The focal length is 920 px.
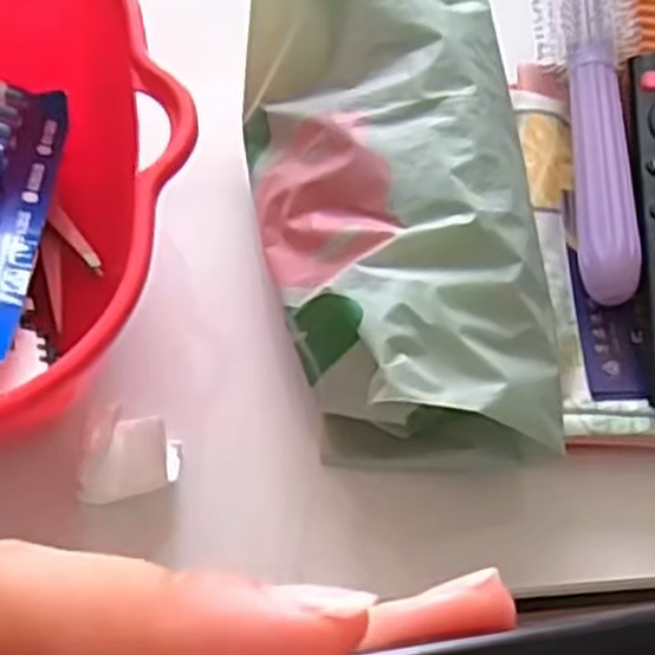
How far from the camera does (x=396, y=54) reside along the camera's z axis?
1.141 ft

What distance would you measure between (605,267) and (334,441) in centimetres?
12.0

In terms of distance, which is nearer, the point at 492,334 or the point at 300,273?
the point at 492,334

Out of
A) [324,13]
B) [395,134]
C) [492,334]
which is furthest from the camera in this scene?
[324,13]

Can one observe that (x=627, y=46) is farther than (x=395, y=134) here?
Yes

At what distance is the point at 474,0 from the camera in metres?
0.37

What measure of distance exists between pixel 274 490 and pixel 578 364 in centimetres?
12.2

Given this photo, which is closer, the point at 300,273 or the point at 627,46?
the point at 300,273

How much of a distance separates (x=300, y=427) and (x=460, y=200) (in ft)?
0.34

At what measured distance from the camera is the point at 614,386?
33.8 centimetres

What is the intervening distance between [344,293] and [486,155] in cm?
7.5

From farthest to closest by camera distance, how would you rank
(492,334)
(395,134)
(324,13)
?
(324,13), (395,134), (492,334)

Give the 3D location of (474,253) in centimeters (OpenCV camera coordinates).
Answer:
(4.9, -2.4, 30.5)

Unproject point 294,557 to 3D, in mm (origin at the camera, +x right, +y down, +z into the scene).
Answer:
(-12, 82, 325)

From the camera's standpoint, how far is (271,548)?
12.82 inches

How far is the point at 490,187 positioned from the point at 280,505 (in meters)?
0.14

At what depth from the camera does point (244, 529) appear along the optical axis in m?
0.33

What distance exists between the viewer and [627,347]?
346mm

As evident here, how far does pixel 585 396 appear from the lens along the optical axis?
0.34 metres

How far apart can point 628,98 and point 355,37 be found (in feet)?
0.39

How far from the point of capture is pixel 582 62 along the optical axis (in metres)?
0.38

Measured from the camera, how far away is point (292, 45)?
366 millimetres

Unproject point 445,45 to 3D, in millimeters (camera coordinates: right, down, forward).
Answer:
(43, -103, 340)
